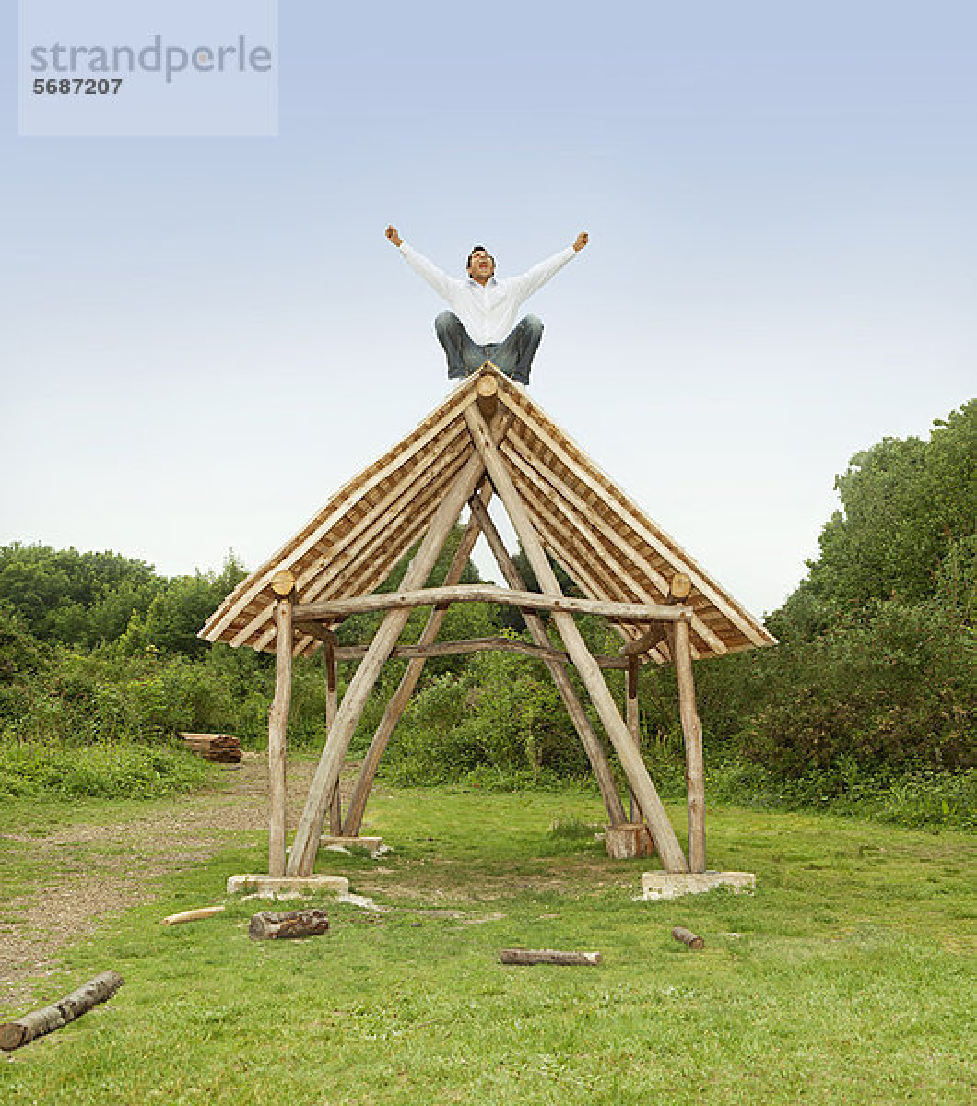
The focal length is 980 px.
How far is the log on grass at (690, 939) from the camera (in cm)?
604.1
